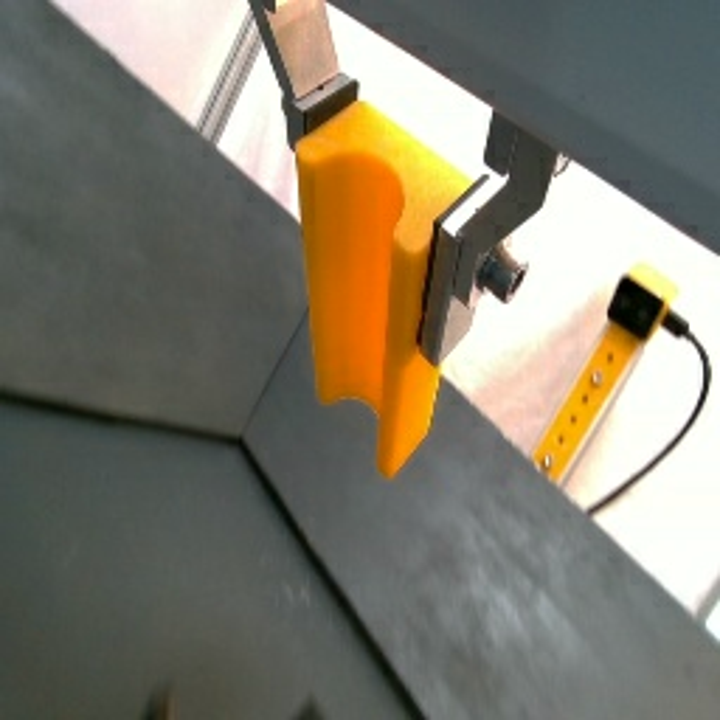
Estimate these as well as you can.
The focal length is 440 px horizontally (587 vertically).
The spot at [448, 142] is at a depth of 0.69m.
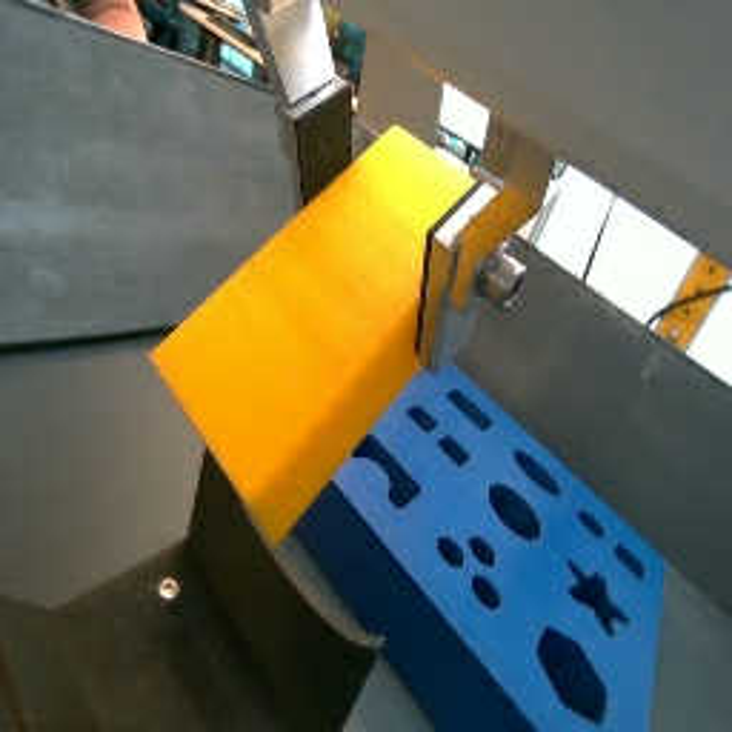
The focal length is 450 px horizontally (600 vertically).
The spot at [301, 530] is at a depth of 0.30m.
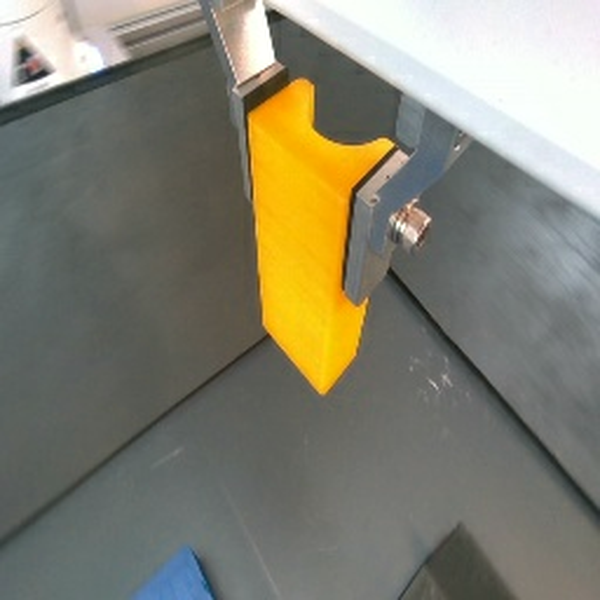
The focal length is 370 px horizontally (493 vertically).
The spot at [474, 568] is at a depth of 0.27m.
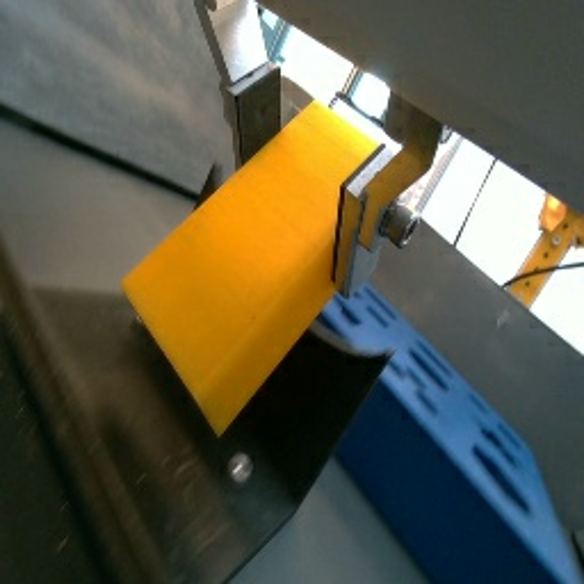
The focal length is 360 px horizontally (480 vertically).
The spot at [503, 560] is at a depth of 0.18m.
